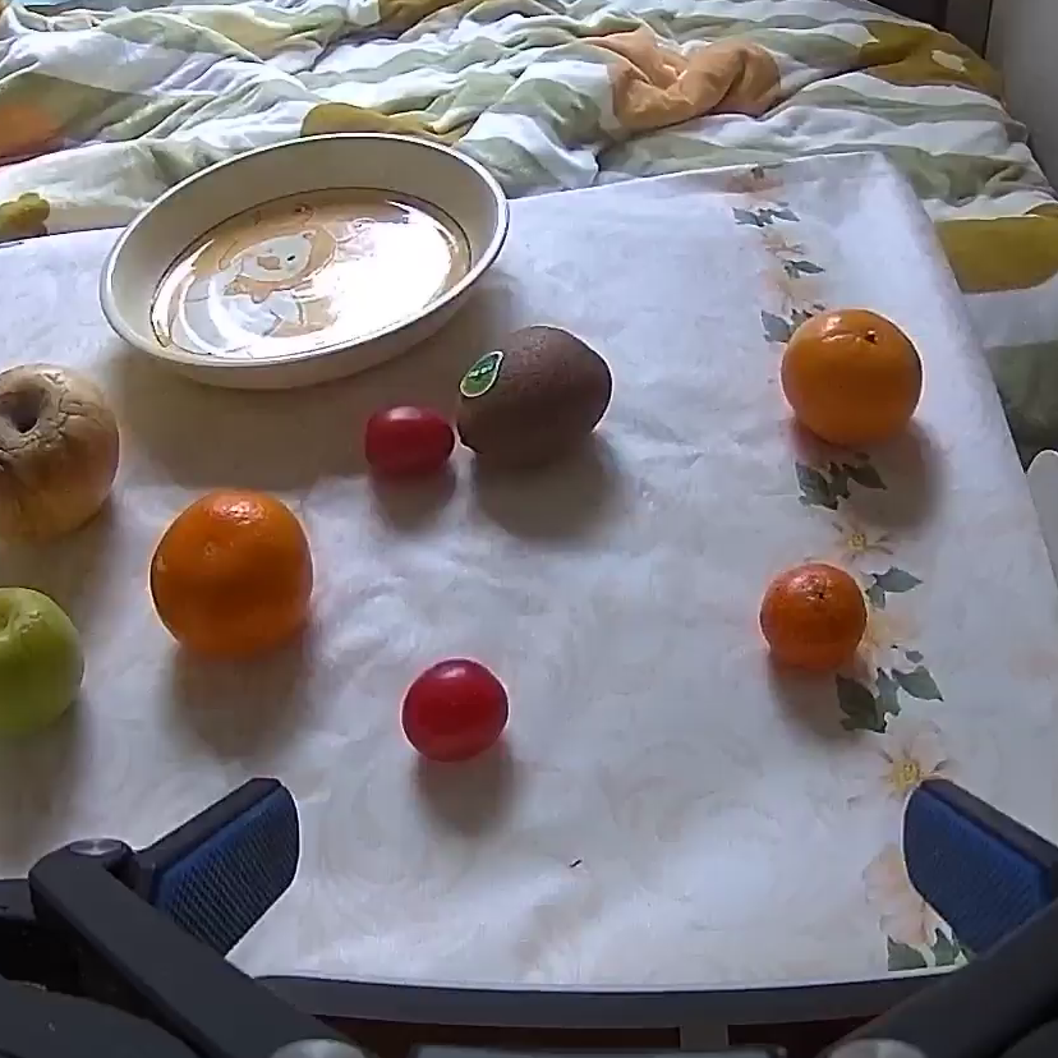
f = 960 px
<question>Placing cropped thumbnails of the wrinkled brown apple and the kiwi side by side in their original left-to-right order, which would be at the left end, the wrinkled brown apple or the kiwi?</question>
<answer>The wrinkled brown apple.</answer>
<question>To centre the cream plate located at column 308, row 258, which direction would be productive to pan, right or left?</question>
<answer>Left.</answer>
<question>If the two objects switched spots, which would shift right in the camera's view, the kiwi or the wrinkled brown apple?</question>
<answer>The wrinkled brown apple.</answer>
